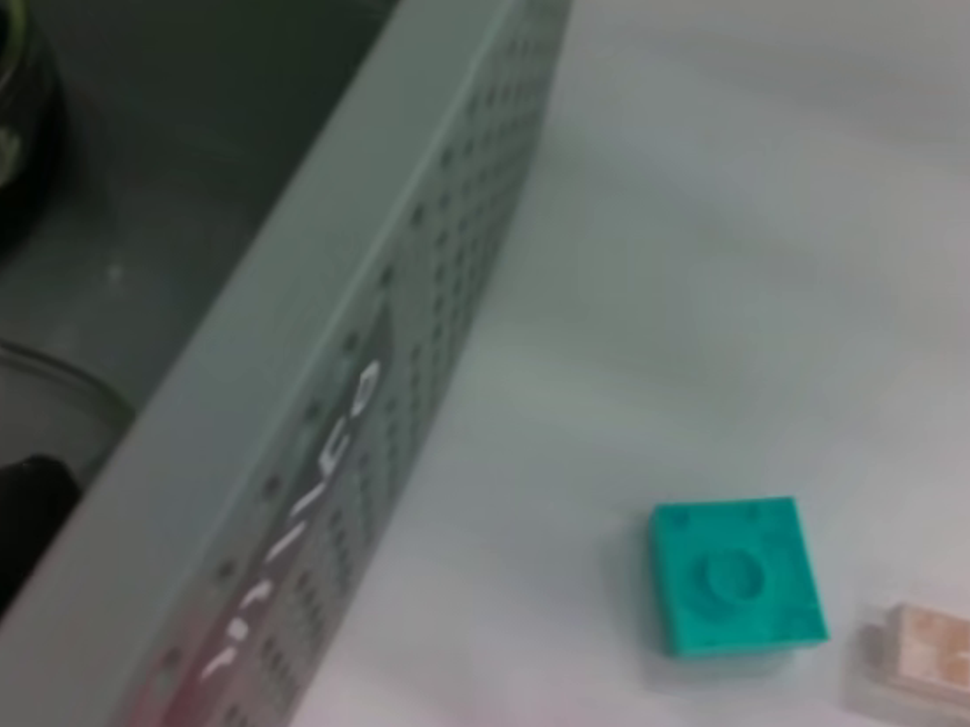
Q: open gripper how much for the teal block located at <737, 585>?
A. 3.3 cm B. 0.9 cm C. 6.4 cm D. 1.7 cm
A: A.
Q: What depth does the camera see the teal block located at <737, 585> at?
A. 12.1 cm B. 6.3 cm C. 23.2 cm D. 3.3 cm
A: C.
